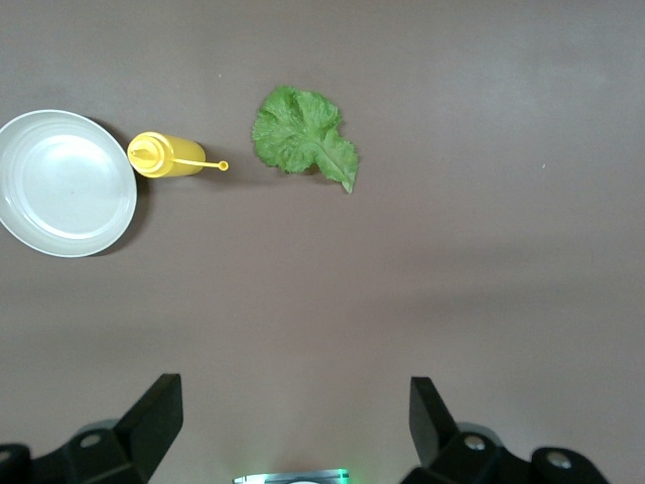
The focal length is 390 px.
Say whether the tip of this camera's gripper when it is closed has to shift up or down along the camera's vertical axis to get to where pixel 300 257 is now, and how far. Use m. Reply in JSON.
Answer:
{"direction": "up", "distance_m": 0.039}

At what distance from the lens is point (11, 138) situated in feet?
1.693

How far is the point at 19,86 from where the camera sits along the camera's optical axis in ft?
1.703

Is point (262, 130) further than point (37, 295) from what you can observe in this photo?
No

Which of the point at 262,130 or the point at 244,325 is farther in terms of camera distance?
the point at 244,325

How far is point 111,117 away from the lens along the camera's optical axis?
53.1 centimetres

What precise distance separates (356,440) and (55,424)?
1.603 ft

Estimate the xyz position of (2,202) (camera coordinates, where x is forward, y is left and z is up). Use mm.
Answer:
(532, 444, 57)

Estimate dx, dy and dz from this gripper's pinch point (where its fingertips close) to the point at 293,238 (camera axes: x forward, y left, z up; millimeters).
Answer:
(413, 35, 67)

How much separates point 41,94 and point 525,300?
2.505ft

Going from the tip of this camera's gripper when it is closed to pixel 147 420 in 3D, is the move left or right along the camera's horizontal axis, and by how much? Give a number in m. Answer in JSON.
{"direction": "left", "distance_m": 0.045}

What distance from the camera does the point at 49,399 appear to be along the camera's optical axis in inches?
24.15

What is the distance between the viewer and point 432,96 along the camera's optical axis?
0.543 m

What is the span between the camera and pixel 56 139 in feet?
1.728

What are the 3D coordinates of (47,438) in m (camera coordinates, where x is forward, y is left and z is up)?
(0.627, 0.449, -0.315)

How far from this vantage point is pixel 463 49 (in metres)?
0.532

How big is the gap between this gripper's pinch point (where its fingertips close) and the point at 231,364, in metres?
0.489

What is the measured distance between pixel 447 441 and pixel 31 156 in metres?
0.631

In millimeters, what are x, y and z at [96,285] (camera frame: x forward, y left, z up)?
(579, 342, -63)

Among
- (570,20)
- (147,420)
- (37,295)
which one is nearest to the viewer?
(147,420)

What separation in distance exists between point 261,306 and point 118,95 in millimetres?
356

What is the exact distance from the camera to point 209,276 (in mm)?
583

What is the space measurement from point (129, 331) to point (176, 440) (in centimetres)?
20.2

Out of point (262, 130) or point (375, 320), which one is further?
point (375, 320)

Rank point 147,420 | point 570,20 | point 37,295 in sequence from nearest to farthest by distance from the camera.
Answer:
point 147,420 < point 570,20 < point 37,295

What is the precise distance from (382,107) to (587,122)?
30.0 cm

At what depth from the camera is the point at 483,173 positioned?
0.569m
